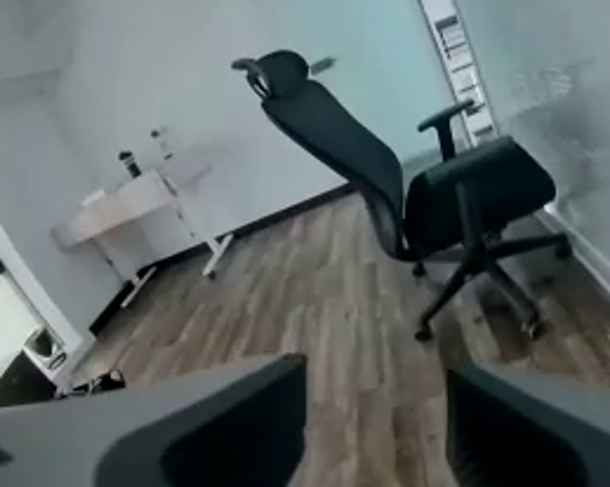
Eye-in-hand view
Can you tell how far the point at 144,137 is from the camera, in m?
Around 2.933 m.
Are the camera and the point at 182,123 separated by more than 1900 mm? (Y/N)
Y.
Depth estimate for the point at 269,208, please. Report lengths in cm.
Around 305.9 cm.
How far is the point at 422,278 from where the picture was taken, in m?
Around 1.563 m.
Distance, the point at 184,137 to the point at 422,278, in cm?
Around 226.0 cm.
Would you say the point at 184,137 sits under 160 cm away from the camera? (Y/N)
N.
